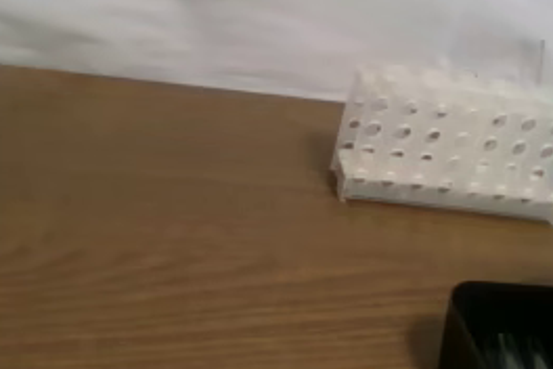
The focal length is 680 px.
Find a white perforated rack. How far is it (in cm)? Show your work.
Location: (453, 141)
Edge pixels: (458, 207), (474, 78)
Size in pixels = sqrt((474 - 458)^2 + (207 - 78)^2) = 130 px
True size ≈ 9.7 cm
Distance = focal length * true size / size in pixels = 680 * 9.7 / 130 = 50.7 cm
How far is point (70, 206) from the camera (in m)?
0.444
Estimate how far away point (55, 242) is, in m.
0.410
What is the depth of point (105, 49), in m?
0.617
